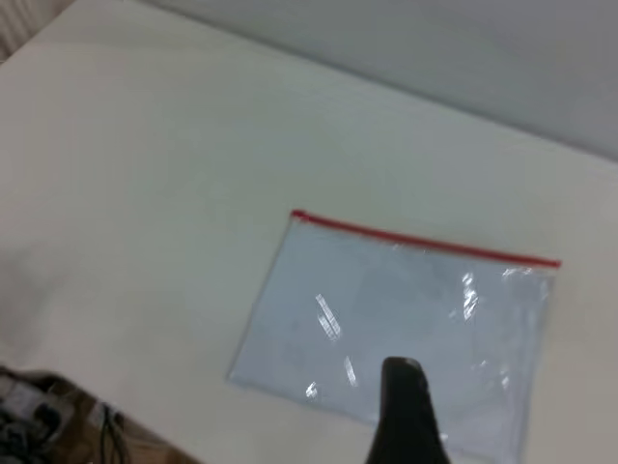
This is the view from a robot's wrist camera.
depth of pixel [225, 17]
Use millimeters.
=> around 929 millimeters
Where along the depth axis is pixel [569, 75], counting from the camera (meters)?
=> around 0.684 meters
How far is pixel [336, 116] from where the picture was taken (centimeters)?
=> around 83.8 centimeters
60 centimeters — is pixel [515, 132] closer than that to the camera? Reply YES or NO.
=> NO
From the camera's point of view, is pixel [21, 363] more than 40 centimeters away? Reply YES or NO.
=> YES
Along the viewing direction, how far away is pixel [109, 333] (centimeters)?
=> around 69.6 centimeters
